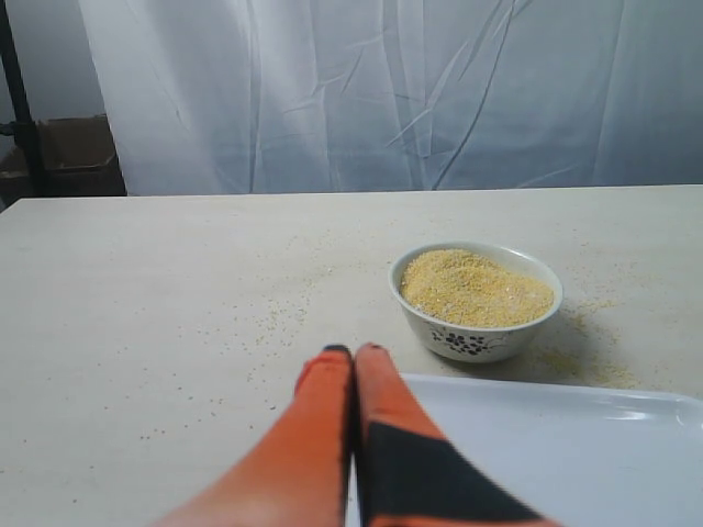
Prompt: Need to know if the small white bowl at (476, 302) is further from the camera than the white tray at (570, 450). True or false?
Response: true

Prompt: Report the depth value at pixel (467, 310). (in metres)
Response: 0.422 m

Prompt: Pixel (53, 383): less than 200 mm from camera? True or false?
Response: false

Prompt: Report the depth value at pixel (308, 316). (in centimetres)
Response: 48.3 cm

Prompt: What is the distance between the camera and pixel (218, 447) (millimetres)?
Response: 361 mm

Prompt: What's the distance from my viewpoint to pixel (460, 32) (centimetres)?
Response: 72.5 cm

